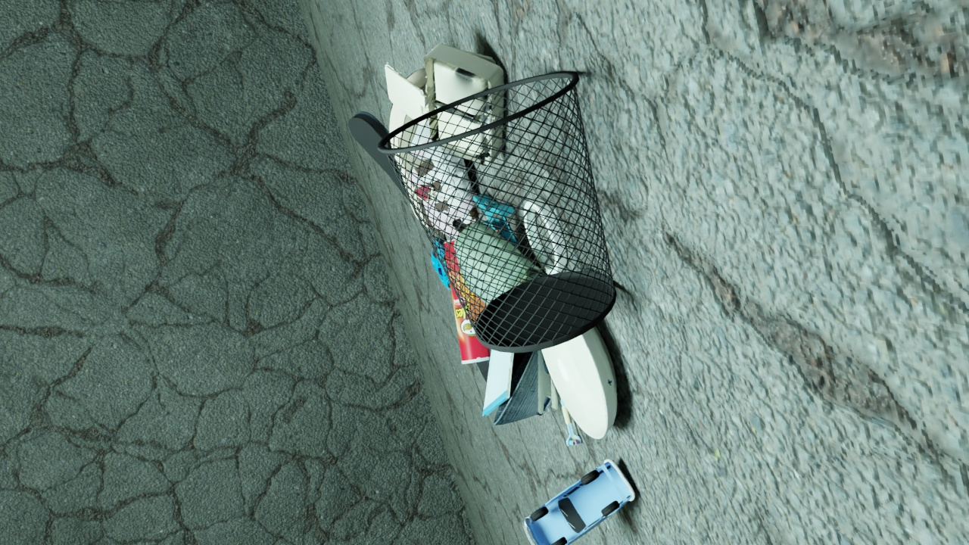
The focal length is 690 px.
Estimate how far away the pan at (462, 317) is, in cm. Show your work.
Edge pixels: (450, 241), (485, 378)
Actual size ≈ 27.1 cm
Size in pixels = sqrt((485 - 450)^2 + (378 - 241)^2) = 141 px
Distance from the camera = focal length * actual size / size in pixels = 690 * 27.1 / 141 = 132.6 cm
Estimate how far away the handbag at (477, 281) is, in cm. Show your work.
Edge pixels: (488, 226), (469, 319)
Actual size ≈ 15.0 cm
Size in pixels = sqrt((488 - 469)^2 + (319 - 226)^2) = 95 px
Distance from the camera = focal length * actual size / size in pixels = 690 * 15.0 / 95 = 108.9 cm
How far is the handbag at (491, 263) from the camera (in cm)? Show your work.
Edge pixels: (461, 230), (519, 285)
Actual size ≈ 10.3 cm
Size in pixels = sqrt((519 - 461)^2 + (285 - 230)^2) = 80 px
Distance from the camera = focal length * actual size / size in pixels = 690 * 10.3 / 80 = 88.8 cm
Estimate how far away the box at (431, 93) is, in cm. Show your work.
Edge pixels: (385, 81), (506, 81)
Actual size ≈ 14.8 cm
Size in pixels = 506 - 385 = 121 px
Distance from the camera = focal length * actual size / size in pixels = 690 * 14.8 / 121 = 84.4 cm
